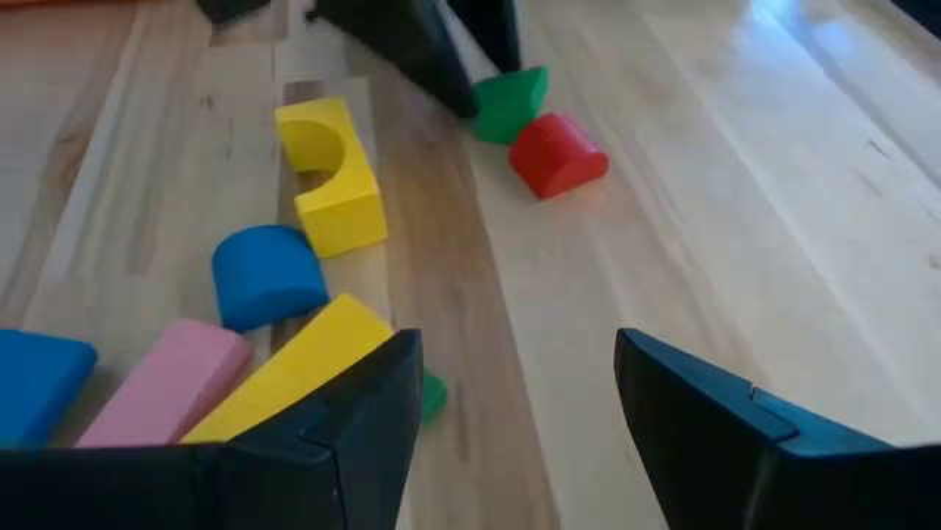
One person says the small green block located at (510, 93) is left of the blue rounded block located at (266, 267) in the camera view; another says right. Which word did the mistaken person use: left or right?
left
Looking from the camera, where would a wedge on the blue rounded block located at (266, 267) stop it from drifting sideways into the small green block located at (510, 93), left or right?
right
If you crop this photo a little at a time from the top edge, which of the small green block located at (510, 93) or the blue rounded block located at (266, 267) gets cut off first?
the small green block
If you slide a sheet of paper up over the printed photo from its bottom edge, which of the red block located at (556, 159) or the blue rounded block located at (266, 267) gets hidden first?
the blue rounded block
